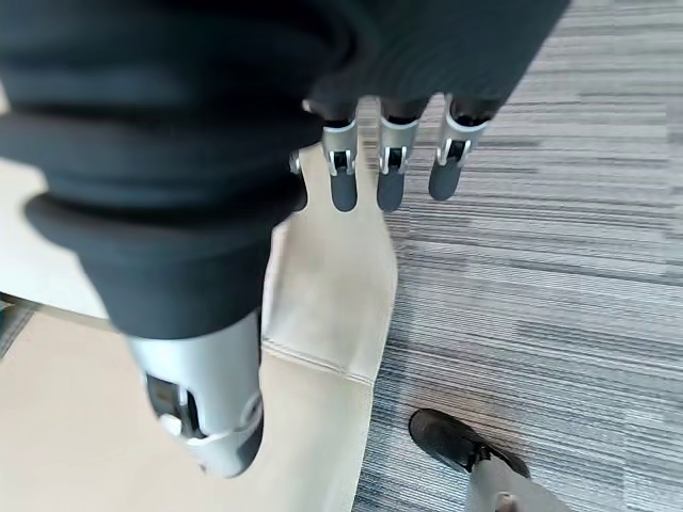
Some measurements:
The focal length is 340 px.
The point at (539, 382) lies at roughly 547 millimeters from the camera.
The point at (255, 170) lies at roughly 47 millimeters from the camera.
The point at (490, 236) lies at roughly 659 millimeters from the camera.
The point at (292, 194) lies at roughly 55 millimeters from the camera.
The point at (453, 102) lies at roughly 102 millimeters from the camera.
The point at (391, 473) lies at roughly 566 millimeters from the camera.
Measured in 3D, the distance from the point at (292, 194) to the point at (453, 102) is 75 millimeters.
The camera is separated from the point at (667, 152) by 632 millimeters.
